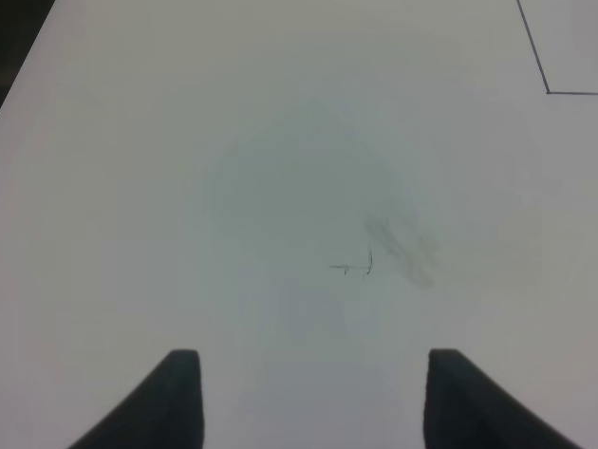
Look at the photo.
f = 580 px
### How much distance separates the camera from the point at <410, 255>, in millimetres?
approximately 415 mm

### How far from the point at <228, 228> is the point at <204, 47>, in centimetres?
approximately 21.1 cm

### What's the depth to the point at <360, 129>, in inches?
approximately 19.2 in

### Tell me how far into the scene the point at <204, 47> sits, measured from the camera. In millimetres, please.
approximately 550 mm

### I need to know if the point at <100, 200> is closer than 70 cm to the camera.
yes

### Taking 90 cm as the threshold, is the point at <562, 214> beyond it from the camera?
no

